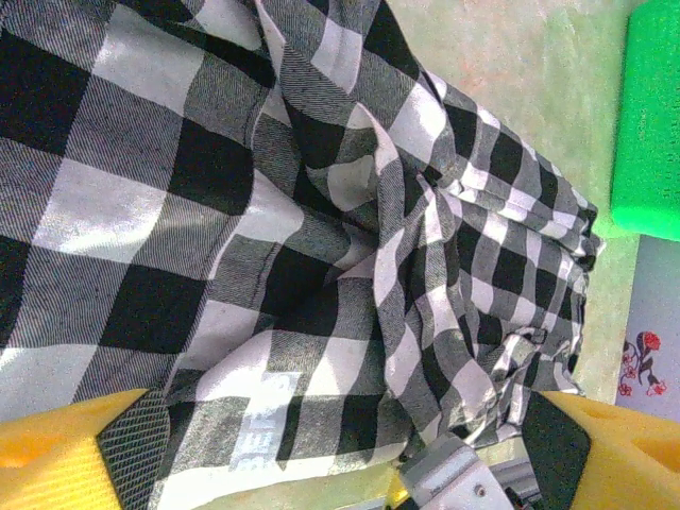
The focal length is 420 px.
the cloth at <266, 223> camera depth (cm) = 21.8
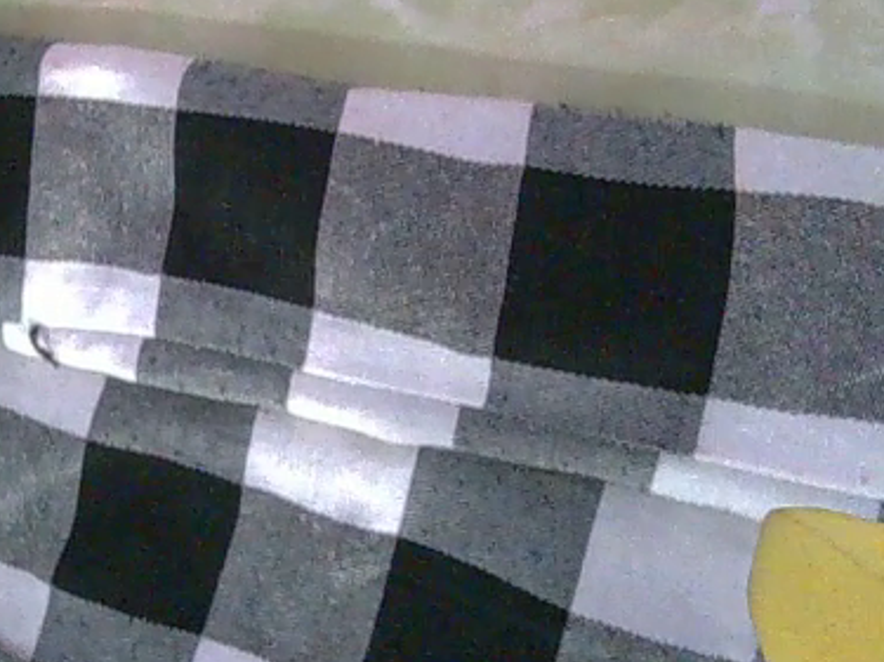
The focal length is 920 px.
the cloth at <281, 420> camera depth (cm) = 20.9
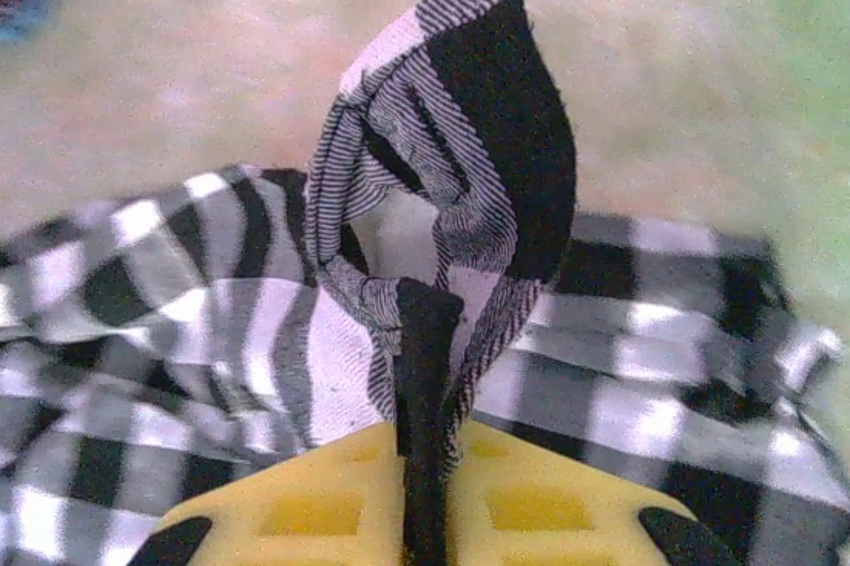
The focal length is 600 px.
the cloth at <122, 358> camera depth (cm) = 38.7
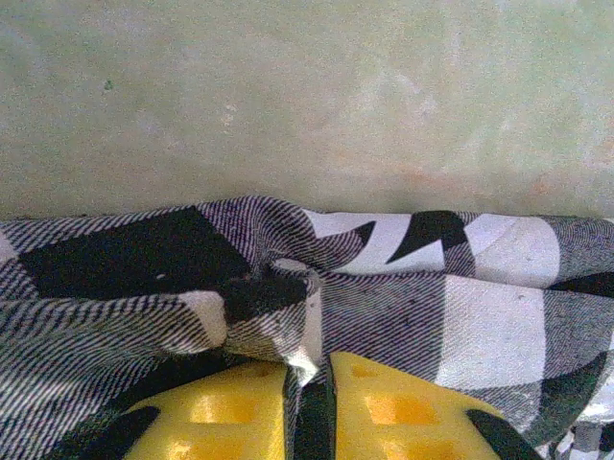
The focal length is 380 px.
the cloth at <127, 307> camera depth (cm) = 6.6
